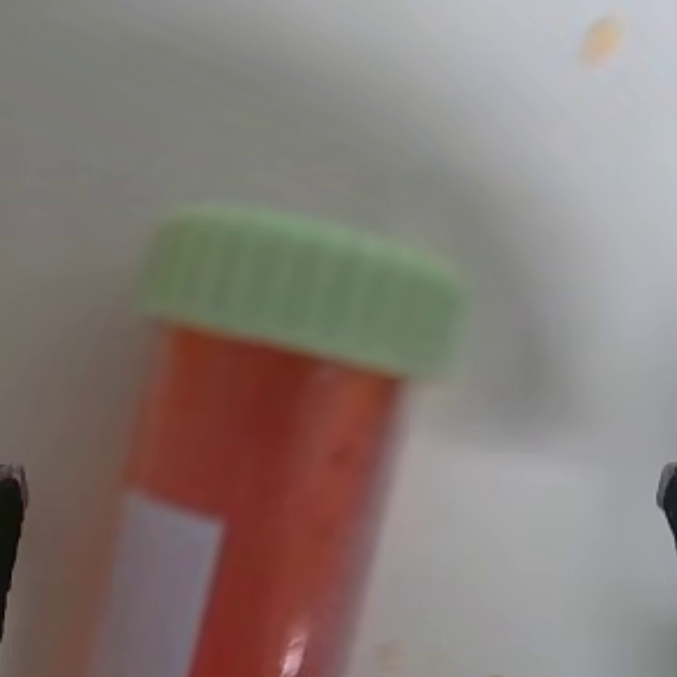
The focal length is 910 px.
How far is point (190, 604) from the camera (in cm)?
9.8
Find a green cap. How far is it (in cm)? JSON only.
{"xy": [257, 276], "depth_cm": 9.5}
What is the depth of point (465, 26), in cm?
12.0
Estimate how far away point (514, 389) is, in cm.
12.0
